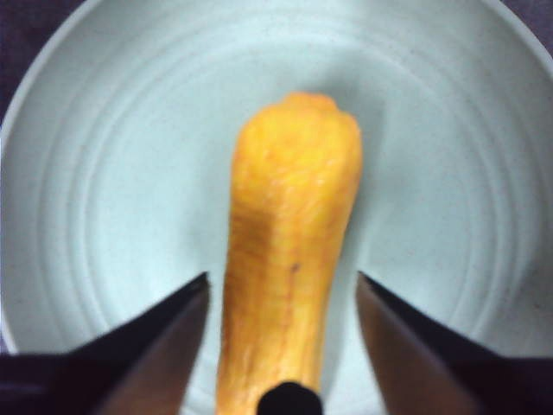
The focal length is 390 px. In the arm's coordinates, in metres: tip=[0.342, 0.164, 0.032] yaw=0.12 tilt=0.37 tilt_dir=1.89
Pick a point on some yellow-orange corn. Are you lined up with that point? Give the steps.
Yellow-orange corn: at (289, 259)
Going straight down, the gripper lands at: (283, 281)
Gap right in the picture ≈ 0.003 m
Gap up in the picture ≈ 0.011 m
Picture right, in the arm's axes = (cos(yaw), sin(yaw)) = (cos(0.12), sin(0.12)) = (0.993, 0.120)
Picture up, in the arm's axes = (-sin(yaw), cos(yaw)) = (-0.120, 0.993)
Move = gap right × picture right + gap up × picture up = 0.003 × (0.993, 0.120) + 0.011 × (-0.120, 0.993) = (0.002, 0.011) m
Target = tip + move = (0.342, 0.164) + (0.002, 0.011) = (0.344, 0.175) m
Length of the move = √(0.002² + 0.011²) = 0.011 m
Lined up (within 0.02 m)? 0.011 < 0.02, so yes
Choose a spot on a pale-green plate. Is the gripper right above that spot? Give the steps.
Pale-green plate: at (104, 173)
Going straight down, the gripper lands at: (283, 281)
Gap right in the picture ≈ -0.069 m
Gap up in the picture ≈ 0.037 m
Picture right, in the arm's axes = (cos(yaw), sin(yaw)) = (cos(0.12), sin(0.12)) = (0.993, 0.120)
Picture up, in the arm's axes = (-sin(yaw), cos(yaw)) = (-0.120, 0.993)
Move = gap right × picture right + gap up × picture up = -0.069 × (0.993, 0.120) + 0.037 × (-0.120, 0.993) = (-0.073, 0.028) m
Target = tip + move = (0.342, 0.164) + (-0.073, 0.028) = (0.269, 0.192) m
Length of the move = √((-0.073)² + 0.028²) = 0.078 m
Lined up (within 0.02 m)? 0.078 ≥ 0.02, so no
